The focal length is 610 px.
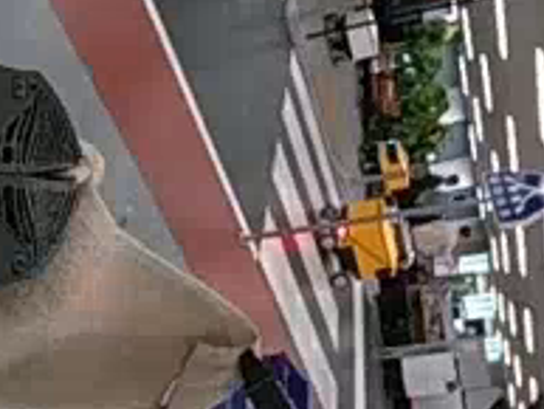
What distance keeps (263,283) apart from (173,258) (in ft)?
4.618

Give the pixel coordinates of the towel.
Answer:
[97, 334]

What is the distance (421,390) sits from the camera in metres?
8.861

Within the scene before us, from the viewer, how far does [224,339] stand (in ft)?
1.662

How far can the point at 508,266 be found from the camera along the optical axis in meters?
9.040

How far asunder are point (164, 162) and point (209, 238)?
1.954ft

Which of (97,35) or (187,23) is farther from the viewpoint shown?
(187,23)

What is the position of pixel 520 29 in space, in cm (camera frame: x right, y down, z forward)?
(286.1, -201.6, 686.7)

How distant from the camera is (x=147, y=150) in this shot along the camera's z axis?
2814 millimetres

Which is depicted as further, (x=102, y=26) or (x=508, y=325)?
(x=508, y=325)

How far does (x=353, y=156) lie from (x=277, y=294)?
4840mm

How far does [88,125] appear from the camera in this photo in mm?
2346

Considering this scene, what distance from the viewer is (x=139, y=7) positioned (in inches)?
117.80

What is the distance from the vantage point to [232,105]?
13.694 feet

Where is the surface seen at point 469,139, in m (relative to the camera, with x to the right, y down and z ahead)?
(3.197, -1.053, 9.774)

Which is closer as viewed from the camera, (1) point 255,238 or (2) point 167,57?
(2) point 167,57

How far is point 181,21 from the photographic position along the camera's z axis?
3504 mm

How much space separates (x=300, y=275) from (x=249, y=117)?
1490mm
